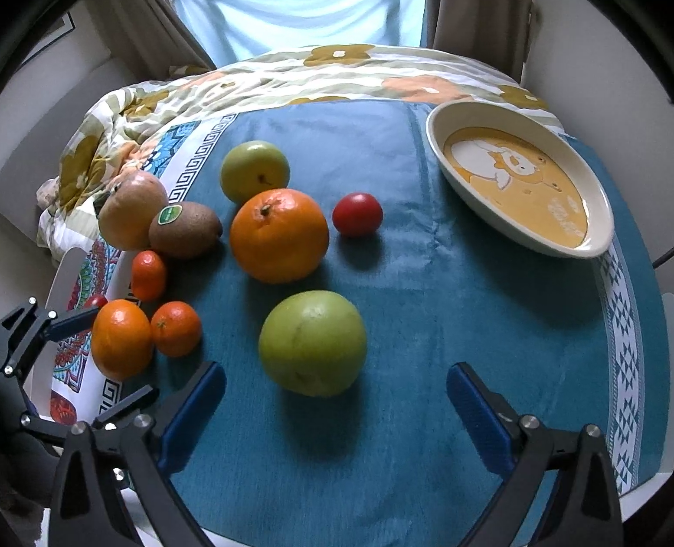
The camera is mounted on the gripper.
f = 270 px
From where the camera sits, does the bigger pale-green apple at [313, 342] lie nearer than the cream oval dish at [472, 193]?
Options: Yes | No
Yes
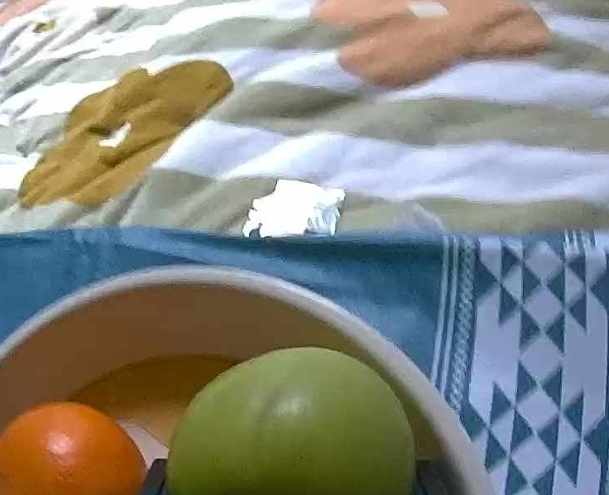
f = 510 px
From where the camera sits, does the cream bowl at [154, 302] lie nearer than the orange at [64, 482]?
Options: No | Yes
No
